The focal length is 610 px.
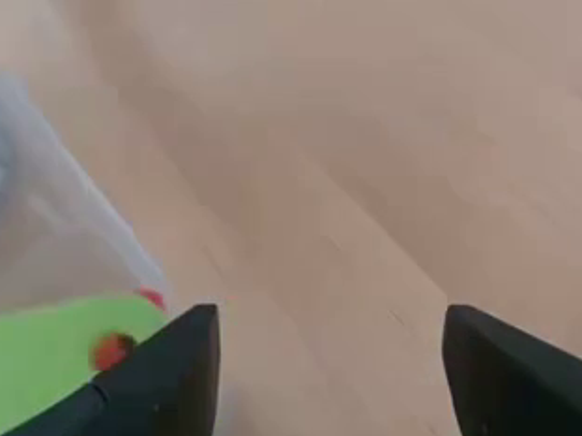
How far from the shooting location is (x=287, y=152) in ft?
0.85

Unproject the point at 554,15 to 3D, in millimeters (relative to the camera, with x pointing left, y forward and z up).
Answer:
(-116, 272, 89)

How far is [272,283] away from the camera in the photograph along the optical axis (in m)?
0.23

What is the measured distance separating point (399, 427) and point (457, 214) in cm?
8.3

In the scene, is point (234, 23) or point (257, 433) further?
point (234, 23)

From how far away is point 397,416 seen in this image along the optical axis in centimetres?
19.2

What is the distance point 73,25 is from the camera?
34.1cm

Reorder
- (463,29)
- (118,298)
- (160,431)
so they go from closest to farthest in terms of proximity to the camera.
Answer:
(160,431) → (118,298) → (463,29)

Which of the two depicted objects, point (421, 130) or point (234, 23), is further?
point (234, 23)

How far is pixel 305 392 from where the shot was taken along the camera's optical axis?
203 millimetres

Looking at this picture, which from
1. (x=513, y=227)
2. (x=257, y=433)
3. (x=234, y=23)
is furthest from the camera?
(x=234, y=23)

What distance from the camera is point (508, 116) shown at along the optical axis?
0.25 m

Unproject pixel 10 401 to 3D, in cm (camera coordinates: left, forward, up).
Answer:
(6.9, 14.3, -4.5)

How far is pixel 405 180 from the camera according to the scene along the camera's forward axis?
0.24m

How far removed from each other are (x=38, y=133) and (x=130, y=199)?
0.07m

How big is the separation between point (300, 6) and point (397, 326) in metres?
0.18

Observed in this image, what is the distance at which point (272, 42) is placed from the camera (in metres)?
0.30

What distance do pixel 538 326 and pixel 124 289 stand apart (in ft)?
0.51

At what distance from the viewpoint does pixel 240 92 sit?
0.29 meters

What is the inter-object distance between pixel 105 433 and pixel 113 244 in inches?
7.89

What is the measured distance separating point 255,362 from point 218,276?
0.04 m

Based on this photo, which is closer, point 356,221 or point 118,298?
point 118,298

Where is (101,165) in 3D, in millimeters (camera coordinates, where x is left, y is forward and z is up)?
(89, 280, 24)
